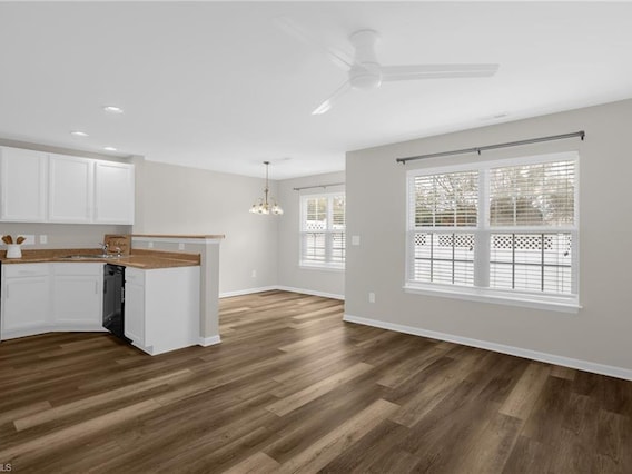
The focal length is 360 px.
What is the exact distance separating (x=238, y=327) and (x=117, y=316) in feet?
4.68

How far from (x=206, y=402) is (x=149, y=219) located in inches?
163

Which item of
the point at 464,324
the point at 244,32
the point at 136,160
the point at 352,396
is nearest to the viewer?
the point at 244,32

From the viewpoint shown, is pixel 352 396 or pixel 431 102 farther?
pixel 431 102

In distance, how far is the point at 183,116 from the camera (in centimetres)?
371

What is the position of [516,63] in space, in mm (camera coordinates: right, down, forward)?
(1432, -1233, 2513)

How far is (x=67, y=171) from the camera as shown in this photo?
4817mm

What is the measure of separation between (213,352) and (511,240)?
3.41 meters

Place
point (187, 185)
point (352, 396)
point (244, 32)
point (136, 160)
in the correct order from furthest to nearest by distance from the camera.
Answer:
point (187, 185)
point (136, 160)
point (352, 396)
point (244, 32)

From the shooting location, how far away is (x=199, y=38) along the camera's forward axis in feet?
7.28

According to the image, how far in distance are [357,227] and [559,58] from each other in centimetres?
305

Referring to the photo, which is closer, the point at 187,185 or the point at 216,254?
the point at 216,254

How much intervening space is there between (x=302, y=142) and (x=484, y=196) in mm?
2354

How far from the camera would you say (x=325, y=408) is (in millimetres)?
2558

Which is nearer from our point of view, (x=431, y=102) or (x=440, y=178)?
(x=431, y=102)

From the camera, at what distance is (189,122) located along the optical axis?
3.93 metres

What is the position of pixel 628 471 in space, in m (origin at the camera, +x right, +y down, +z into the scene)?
(1.70, 1.27, 1.91)

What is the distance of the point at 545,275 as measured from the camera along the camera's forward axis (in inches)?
141

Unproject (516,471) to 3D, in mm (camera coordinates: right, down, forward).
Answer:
(1083, 1262, 1900)

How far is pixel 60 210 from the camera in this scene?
477 cm

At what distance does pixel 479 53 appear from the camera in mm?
2363

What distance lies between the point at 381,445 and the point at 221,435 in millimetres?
977

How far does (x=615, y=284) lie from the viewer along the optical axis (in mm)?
3166
